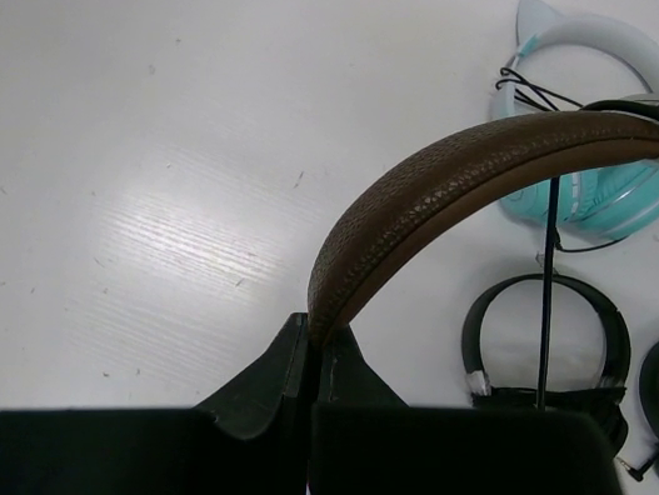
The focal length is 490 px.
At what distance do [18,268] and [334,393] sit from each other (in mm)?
402

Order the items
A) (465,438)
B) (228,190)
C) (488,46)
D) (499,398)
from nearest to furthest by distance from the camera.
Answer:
(465,438)
(499,398)
(228,190)
(488,46)

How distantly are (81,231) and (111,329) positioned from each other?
0.275ft

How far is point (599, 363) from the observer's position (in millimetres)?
438

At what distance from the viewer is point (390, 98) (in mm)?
440

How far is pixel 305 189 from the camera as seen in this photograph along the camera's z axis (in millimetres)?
427

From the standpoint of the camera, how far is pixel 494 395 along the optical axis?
0.391 metres

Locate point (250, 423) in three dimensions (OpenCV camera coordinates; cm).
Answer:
(-1.1, 2.6, 7.0)

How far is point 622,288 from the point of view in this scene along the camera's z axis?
0.448 m

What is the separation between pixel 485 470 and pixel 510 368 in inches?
17.24

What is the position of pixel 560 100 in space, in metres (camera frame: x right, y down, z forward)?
(0.213, -0.135, 0.451)

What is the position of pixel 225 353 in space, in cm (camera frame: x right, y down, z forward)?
(-8.7, 8.9, 41.0)

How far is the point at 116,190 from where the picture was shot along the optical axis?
1.350 feet

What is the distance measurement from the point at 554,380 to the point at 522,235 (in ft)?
0.441

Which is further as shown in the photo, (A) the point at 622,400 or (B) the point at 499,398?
(A) the point at 622,400

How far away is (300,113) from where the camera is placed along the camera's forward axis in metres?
0.431

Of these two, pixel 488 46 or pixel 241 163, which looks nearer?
pixel 241 163

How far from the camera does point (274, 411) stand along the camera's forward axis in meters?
0.077

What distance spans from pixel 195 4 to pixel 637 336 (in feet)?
1.629

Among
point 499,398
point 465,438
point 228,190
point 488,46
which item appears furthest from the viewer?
point 488,46

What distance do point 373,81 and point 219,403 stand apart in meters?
0.401

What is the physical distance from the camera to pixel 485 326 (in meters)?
0.431

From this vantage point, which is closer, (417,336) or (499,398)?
(499,398)
